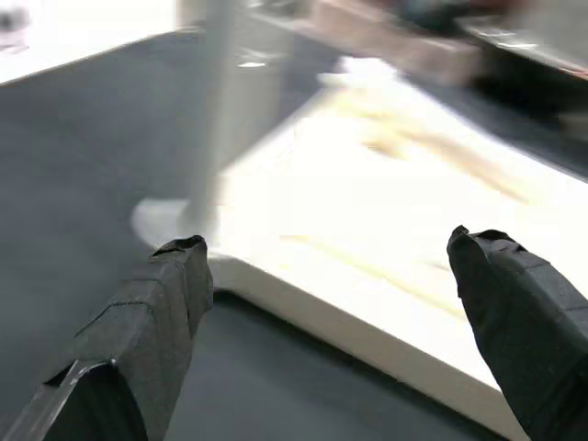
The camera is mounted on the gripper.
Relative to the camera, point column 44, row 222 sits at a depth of 9in.
